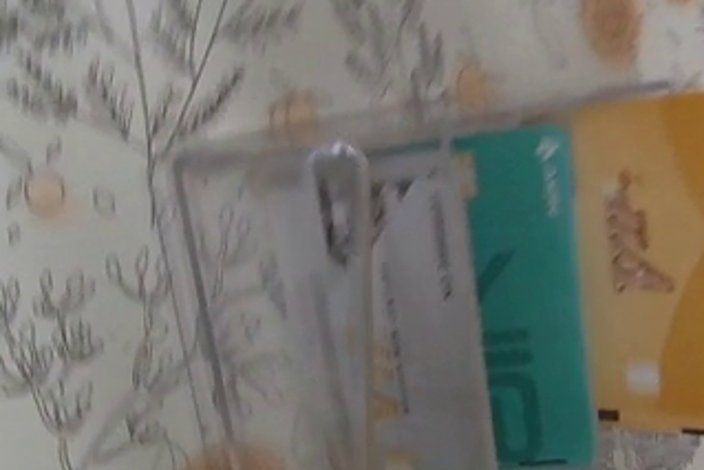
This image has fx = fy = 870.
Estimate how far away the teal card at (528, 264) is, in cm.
22.2
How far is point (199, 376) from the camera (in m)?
0.220
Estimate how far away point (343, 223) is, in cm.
20.7
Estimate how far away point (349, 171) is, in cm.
20.2
